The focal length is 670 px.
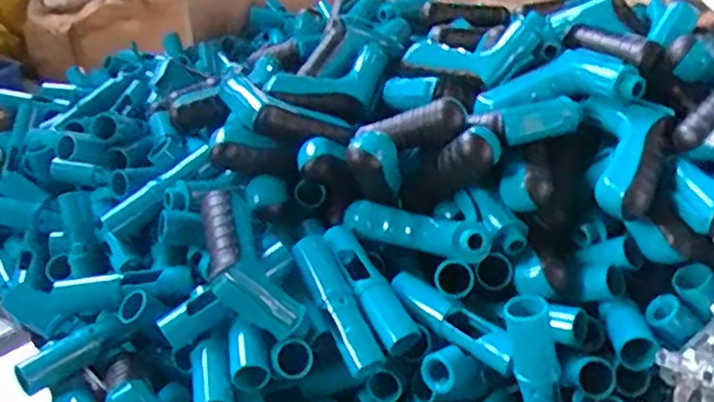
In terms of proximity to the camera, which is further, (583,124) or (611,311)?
(583,124)

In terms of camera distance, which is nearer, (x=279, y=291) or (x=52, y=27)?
(x=279, y=291)

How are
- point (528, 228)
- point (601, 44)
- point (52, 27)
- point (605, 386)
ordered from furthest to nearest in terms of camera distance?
point (52, 27) → point (601, 44) → point (528, 228) → point (605, 386)

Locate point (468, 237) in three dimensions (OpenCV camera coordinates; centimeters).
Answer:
(8.8, 2.9, 53.4)

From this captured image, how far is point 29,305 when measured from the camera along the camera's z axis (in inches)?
24.49

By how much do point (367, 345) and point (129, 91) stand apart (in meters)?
0.53

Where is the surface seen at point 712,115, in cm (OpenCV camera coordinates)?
(28.4, -6.8, 53.8)

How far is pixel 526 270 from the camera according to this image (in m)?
0.55

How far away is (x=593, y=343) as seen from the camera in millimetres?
540

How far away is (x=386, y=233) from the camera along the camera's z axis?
58.7 centimetres

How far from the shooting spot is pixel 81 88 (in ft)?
3.46

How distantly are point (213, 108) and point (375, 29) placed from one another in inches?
8.81

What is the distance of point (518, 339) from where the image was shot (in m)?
0.48

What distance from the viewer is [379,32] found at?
803 millimetres

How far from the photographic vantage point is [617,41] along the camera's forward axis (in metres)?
0.62

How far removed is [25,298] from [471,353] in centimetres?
41.2

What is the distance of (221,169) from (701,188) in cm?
42.5

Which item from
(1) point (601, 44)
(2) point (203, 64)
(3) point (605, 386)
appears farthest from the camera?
(2) point (203, 64)

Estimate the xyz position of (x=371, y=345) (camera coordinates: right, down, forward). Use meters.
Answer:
(0.012, 0.113, 0.527)

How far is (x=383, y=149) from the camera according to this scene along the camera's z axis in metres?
0.56

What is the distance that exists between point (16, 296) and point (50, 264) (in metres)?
0.04

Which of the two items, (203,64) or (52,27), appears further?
(52,27)

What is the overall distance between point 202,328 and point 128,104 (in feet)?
1.41
